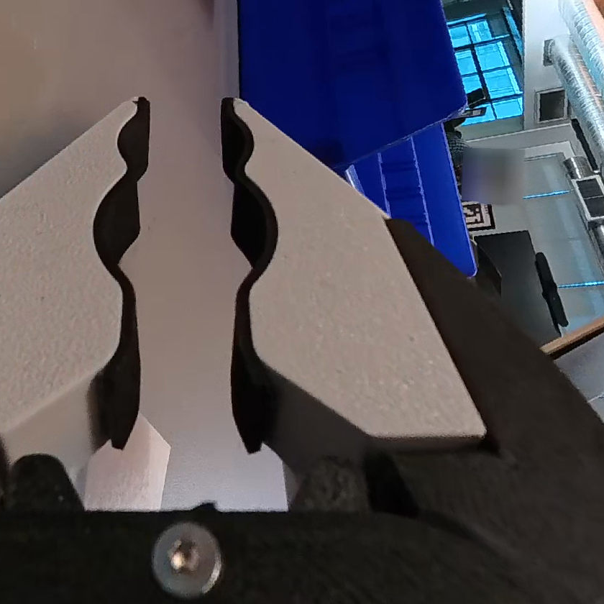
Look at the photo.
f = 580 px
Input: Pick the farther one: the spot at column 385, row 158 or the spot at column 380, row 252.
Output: The spot at column 385, row 158
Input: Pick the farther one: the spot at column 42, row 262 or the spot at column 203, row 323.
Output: The spot at column 203, row 323
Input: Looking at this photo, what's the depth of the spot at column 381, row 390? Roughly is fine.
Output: 8 centimetres
